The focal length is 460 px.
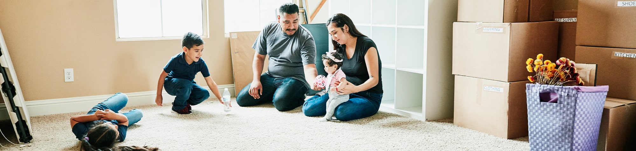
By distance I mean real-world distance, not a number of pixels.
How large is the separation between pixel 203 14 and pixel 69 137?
5.73 ft

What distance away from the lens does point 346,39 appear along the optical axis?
327 centimetres

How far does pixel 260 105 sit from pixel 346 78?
92cm

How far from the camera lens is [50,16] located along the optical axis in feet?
11.8

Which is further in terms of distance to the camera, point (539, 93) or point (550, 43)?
point (550, 43)

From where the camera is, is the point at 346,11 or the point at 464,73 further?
the point at 346,11

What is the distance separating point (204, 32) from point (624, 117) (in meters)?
3.28

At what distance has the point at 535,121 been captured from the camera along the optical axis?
239 cm

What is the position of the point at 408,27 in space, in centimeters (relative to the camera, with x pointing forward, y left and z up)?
(340, -66, 35)

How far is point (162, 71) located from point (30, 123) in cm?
90

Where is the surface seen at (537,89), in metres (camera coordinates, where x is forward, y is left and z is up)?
(2.33, -1.10, -0.07)

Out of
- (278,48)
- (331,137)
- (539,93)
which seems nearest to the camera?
(539,93)

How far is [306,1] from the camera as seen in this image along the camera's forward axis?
455 cm

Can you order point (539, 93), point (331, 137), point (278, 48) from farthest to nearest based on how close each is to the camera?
point (278, 48)
point (331, 137)
point (539, 93)

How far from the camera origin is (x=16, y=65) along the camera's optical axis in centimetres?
355

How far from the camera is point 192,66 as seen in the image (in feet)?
11.6

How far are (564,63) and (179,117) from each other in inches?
99.3

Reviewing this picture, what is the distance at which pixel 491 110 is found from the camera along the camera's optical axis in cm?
281

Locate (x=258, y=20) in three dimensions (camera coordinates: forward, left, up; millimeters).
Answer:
(4602, 588, 542)

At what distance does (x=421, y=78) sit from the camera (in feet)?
12.3

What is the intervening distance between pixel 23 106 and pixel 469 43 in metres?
2.83

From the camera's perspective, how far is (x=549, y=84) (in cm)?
232

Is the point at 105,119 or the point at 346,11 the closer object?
the point at 105,119
